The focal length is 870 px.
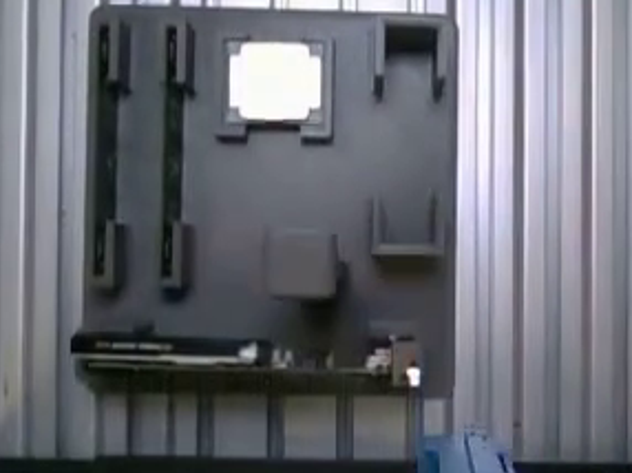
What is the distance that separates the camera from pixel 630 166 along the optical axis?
48.8cm

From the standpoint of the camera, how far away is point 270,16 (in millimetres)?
502

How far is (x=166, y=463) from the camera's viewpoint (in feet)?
1.56

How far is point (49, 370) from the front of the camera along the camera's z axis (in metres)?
0.50

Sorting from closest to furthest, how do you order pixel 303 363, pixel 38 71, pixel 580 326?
1. pixel 303 363
2. pixel 580 326
3. pixel 38 71

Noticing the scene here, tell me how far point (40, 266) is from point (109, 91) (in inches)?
4.10

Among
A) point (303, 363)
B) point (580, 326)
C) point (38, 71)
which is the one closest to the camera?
point (303, 363)

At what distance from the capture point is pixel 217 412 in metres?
0.49

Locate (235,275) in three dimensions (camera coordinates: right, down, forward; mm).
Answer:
(-43, 22, 488)

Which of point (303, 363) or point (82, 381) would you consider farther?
point (82, 381)

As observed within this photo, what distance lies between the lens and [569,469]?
0.46 meters

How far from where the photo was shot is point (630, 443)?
0.47 meters

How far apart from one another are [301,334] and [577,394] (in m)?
0.16

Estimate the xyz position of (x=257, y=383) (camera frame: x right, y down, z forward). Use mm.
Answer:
(-32, 83, 490)

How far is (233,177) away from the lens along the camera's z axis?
19.46 inches

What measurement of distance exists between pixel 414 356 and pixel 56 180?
0.738 feet

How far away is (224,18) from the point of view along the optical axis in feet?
1.65

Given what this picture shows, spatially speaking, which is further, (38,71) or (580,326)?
(38,71)

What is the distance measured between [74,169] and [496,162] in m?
0.24

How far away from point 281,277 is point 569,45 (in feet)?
0.82

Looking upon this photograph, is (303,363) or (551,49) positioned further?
(551,49)

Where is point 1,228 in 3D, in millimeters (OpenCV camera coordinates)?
(-173, -3, 508)

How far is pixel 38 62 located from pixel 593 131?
31.6cm
